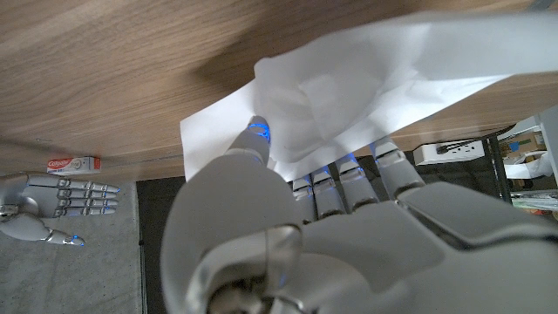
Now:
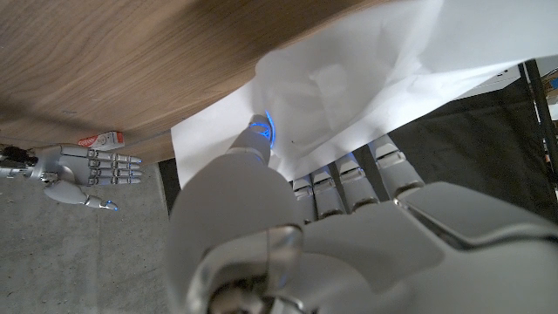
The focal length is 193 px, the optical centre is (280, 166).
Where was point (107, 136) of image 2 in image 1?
[83, 161]
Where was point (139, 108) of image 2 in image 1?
[122, 142]
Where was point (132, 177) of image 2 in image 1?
[107, 207]
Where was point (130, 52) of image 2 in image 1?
[121, 105]
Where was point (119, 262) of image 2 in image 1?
[74, 291]
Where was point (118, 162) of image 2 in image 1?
[92, 191]
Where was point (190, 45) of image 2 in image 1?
[185, 106]
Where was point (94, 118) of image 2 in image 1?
[71, 146]
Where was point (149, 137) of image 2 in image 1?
[130, 163]
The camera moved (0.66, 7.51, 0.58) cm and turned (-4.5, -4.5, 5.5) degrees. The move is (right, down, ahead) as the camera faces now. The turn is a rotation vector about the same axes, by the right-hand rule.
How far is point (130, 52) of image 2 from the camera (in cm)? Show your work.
Match in image 1: (121, 105)
Lens distortion: small, but non-square pixels can throw off triangulation
Depth ≈ 29.8 cm
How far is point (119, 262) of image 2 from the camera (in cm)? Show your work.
Match in image 1: (74, 291)
Lens distortion: small, but non-square pixels can throw off triangulation
Depth ≈ 92.2 cm
